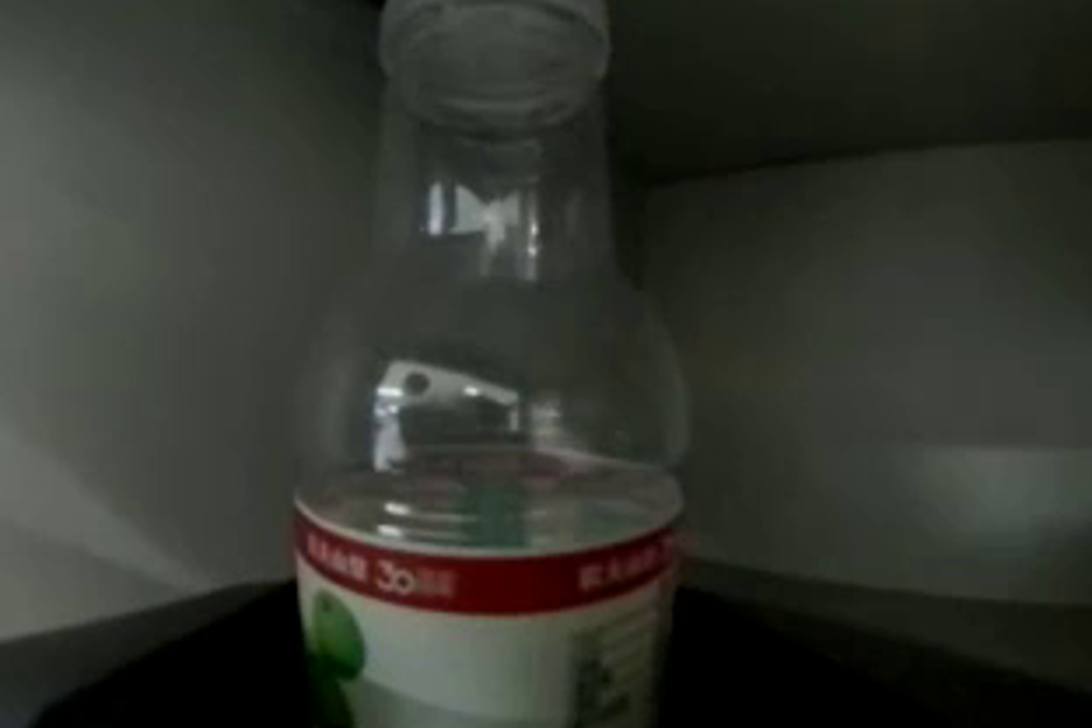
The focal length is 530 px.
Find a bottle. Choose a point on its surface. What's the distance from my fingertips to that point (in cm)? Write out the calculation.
Where the fingertips would meet: pixel (454, 580), depth: about 10.7 cm
Bottle: pixel (495, 397), depth: about 6.5 cm
Forward = object depth - fingertip depth = 6.5 - 10.7 = -4.2 cm
Right of the fingertips: about 0.8 cm
Down from the fingertips: about -4.5 cm
Distance = sqrt(forward^2 + right^2 + down^2) = sqrt((-4.2)^2 + 0.8^2 + (-4.5)^2) = 6.2 cm
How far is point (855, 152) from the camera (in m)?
0.241
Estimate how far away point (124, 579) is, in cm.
9.4
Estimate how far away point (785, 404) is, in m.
0.279
